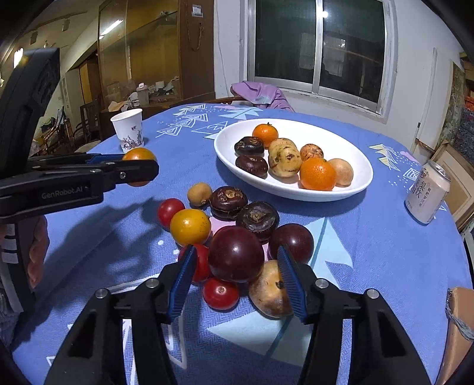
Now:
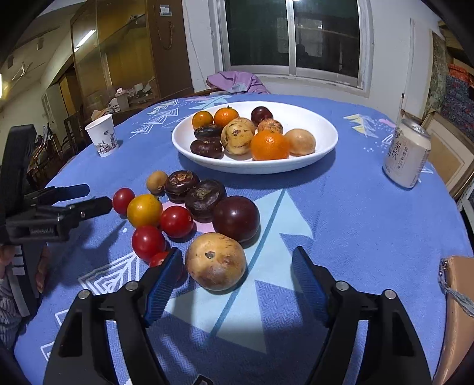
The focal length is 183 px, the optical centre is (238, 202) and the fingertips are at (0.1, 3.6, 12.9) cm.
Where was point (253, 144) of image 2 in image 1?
[304, 171]
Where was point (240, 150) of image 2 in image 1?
[289, 174]
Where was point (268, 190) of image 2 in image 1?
[312, 217]
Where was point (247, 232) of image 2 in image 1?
[305, 260]
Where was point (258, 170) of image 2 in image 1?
[304, 196]
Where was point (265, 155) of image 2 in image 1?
[316, 184]
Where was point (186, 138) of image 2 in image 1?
[226, 150]
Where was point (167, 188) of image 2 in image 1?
[214, 203]
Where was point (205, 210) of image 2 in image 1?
[261, 234]
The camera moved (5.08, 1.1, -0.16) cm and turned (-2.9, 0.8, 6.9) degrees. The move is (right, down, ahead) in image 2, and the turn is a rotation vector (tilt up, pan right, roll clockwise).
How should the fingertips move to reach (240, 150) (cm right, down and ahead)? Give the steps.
Same point in image 1: (289, 174)
Lens distortion: small
Without the rotation = (289, 174) rotated by (2.9, -0.8, -6.9) degrees = (282, 159)
Parallax in x = 282 − 240 = 42 px
Pixels from centre = 282 − 238 = 44 px
Depth = (focal length × move right − pixels from centre × move ahead) / parallax = (183 × 5.08 − 44 × (-0.16)) / 42 = (929.64 − (-7.04)) / 42 = 936.68 / 42 = 22.3 cm
Right of the camera ≈ 0.3 cm
Down from the camera ≈ -6.5 cm
Offset = (right, down, depth) − fingertips = (0.3, -6.5, 22.3) − (0.1, 3.6, 12.9) = (0.2, -10.1, 9.4) cm
Would the fingertips close on that exact spot? no
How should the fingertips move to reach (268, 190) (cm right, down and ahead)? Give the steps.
Same point in image 1: (312, 217)
Lens distortion: too large to triangulate
Estimated depth ≈ 20.2 cm
Right of the camera = (x − centre x) × depth / focal length = (268 − 238) × 20.2 / 183 = 3.3 cm
Down from the camera = (y − centre y) × depth / focal length = (190 − 202) × 20.2 / 183 = -1.3 cm
Offset = (right, down, depth) − fingertips = (3.3, -1.3, 20.2) − (0.1, 3.6, 12.9) = (3.2, -4.9, 7.3) cm
Would the fingertips close on that exact spot? no
